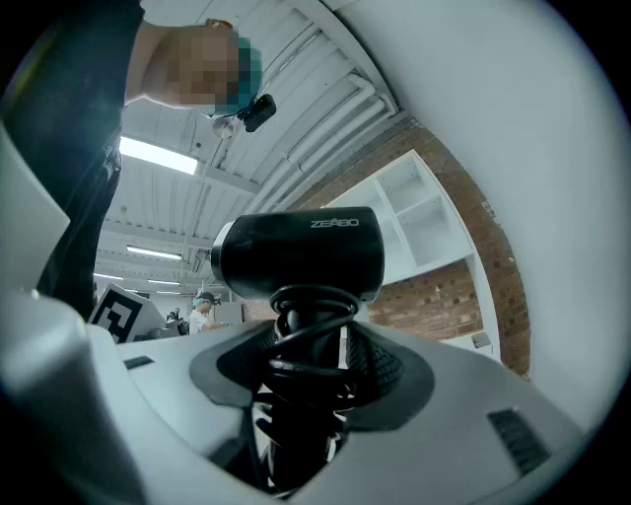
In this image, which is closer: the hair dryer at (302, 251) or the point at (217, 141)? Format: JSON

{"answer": "hair dryer at (302, 251)"}

